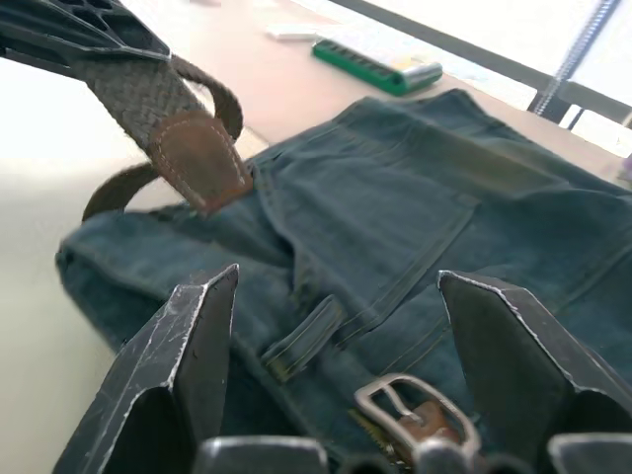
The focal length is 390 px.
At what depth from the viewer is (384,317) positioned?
0.199 metres

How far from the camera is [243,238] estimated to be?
0.216m

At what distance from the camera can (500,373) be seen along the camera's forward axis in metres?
0.077

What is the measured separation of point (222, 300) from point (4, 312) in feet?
0.448

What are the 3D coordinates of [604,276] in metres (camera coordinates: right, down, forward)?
(0.201, 0.029, 0.268)

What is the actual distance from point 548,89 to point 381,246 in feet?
2.130

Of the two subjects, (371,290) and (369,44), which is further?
(369,44)

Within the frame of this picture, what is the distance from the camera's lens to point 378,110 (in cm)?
40.0

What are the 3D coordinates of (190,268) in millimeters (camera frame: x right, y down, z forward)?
(-58, 15, 176)

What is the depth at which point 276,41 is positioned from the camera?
534mm

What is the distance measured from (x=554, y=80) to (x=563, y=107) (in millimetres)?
54

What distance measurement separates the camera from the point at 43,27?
0.456 feet

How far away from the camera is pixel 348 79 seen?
48.1cm

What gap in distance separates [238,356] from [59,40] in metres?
0.137

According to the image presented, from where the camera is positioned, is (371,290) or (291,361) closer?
(291,361)

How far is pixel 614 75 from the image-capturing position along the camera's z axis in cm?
62.5

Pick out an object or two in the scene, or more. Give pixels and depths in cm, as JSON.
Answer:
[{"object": "braided belt", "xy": [163, 113], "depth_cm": 15.7}]

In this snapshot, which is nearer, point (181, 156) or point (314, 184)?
point (181, 156)
